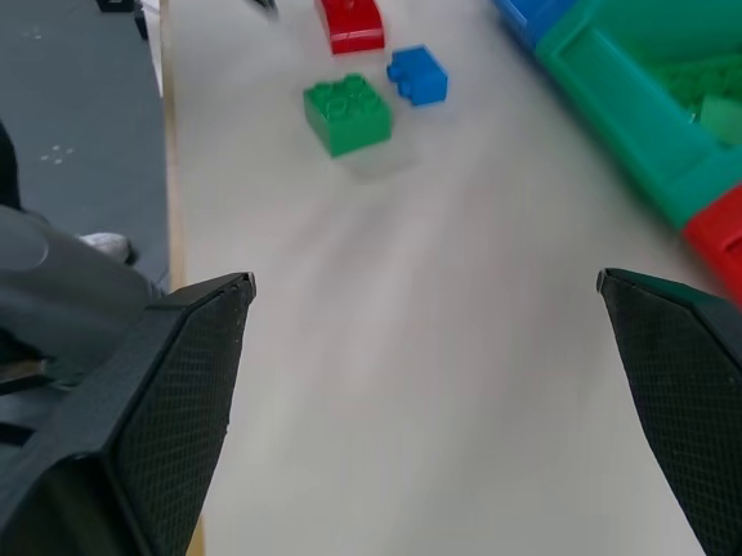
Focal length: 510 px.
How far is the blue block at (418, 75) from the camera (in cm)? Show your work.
Real size ≈ 2.5 cm
Opposite edges: (398, 92), (436, 61)
Size in pixels = sqrt((436 - 398)^2 + (92 - 61)^2) = 49 px
Distance from the camera = focal length * real size / size in pixels = 510 * 2.5 / 49 = 26.0 cm
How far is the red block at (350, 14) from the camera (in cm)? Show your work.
Real size ≈ 3.3 cm
Opposite edges: (323, 20), (377, 10)
Size in pixels = sqrt((377 - 323)^2 + (20 - 10)^2) = 55 px
Distance from the camera = focal length * real size / size in pixels = 510 * 3.3 / 55 = 30.6 cm
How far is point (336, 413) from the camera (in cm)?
16.5
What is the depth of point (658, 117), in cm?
20.1
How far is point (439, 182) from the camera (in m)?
0.23
